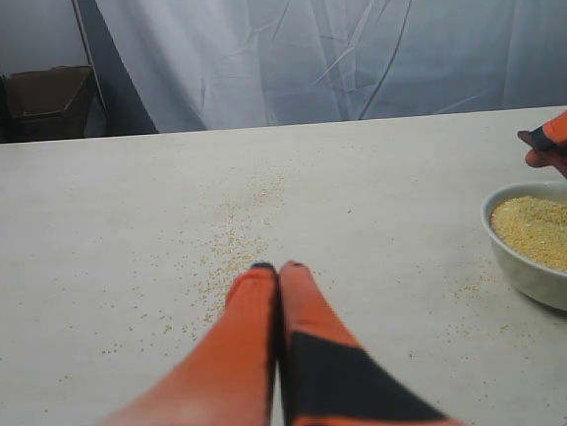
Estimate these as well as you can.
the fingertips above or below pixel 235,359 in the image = above
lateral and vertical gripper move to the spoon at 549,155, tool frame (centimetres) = 21.6 right and 5.4 down
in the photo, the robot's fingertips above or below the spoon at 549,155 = below
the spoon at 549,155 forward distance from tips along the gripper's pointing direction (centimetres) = 26.4
